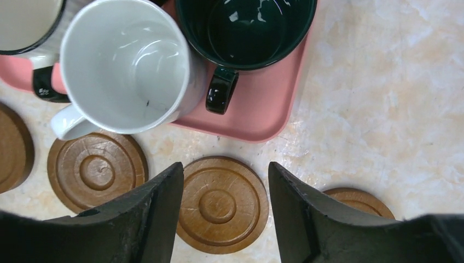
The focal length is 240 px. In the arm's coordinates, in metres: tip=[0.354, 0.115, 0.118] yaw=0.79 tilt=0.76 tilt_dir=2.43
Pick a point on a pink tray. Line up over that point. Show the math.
Pink tray: pixel (253, 120)
Where the gripper would land: (233, 142)
Error right in the picture ~ 0.021 m
Error up in the picture ~ 0.023 m
Picture right, in the arm's axes = (cos(yaw), sin(yaw)) = (cos(0.79), sin(0.79)) = (0.704, 0.710)
Picture up, in the arm's axes = (-sin(yaw), cos(yaw)) = (-0.710, 0.704)
Move = error right * picture right + error up * picture up = 0.021 * (0.704, 0.710) + 0.023 * (-0.710, 0.704) = (-0.002, 0.031) m
New position = tip + move = (0.354, 0.115) + (-0.002, 0.031) = (0.352, 0.146) m
Distance to move = sqrt((-0.002)**2 + 0.031**2) = 0.031 m
Already lined up (within 0.02 m)? 0.031 >= 0.02, so no
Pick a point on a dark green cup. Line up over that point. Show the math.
Dark green cup: pixel (244, 33)
Where the gripper would land: (233, 142)
Error right in the picture ~ 0.010 m
Error up in the picture ~ 0.107 m
Picture right, in the arm's axes = (cos(yaw), sin(yaw)) = (cos(0.79), sin(0.79)) = (0.704, 0.710)
Picture up, in the arm's axes = (-sin(yaw), cos(yaw)) = (-0.710, 0.704)
Move = error right * picture right + error up * picture up = 0.010 * (0.704, 0.710) + 0.107 * (-0.710, 0.704) = (-0.069, 0.082) m
New position = tip + move = (0.354, 0.115) + (-0.069, 0.082) = (0.285, 0.197) m
Distance to move = sqrt((-0.069)**2 + 0.082**2) = 0.107 m
Already lined up (within 0.02 m)? 0.107 >= 0.02, so no
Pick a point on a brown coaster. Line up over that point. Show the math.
Brown coaster: pixel (97, 165)
Where the gripper would land: (233, 142)
Error right in the picture ~ -0.148 m
Error up in the picture ~ -0.027 m
Picture right, in the arm's axes = (cos(yaw), sin(yaw)) = (cos(0.79), sin(0.79)) = (0.704, 0.710)
Picture up, in the arm's axes = (-sin(yaw), cos(yaw)) = (-0.710, 0.704)
Move = error right * picture right + error up * picture up = -0.148 * (0.704, 0.710) + (-0.027) * (-0.710, 0.704) = (-0.085, -0.124) m
New position = tip + move = (0.354, 0.115) + (-0.085, -0.124) = (0.269, -0.009) m
Distance to move = sqrt((-0.085)**2 + (-0.124)**2) = 0.150 m
Already lined up (within 0.02 m)? 0.150 >= 0.02, so no
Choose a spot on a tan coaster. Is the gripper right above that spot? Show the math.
Tan coaster: pixel (352, 196)
Where the gripper would land: (233, 142)
Error right in the picture ~ 0.123 m
Error up in the picture ~ -0.054 m
Picture right, in the arm's axes = (cos(yaw), sin(yaw)) = (cos(0.79), sin(0.79)) = (0.704, 0.710)
Picture up, in the arm's axes = (-sin(yaw), cos(yaw)) = (-0.710, 0.704)
Move = error right * picture right + error up * picture up = 0.123 * (0.704, 0.710) + (-0.054) * (-0.710, 0.704) = (0.125, 0.049) m
New position = tip + move = (0.354, 0.115) + (0.125, 0.049) = (0.479, 0.164) m
Distance to move = sqrt(0.125**2 + 0.049**2) = 0.134 m
Lined up (within 0.02 m)? 0.134 >= 0.02, so no
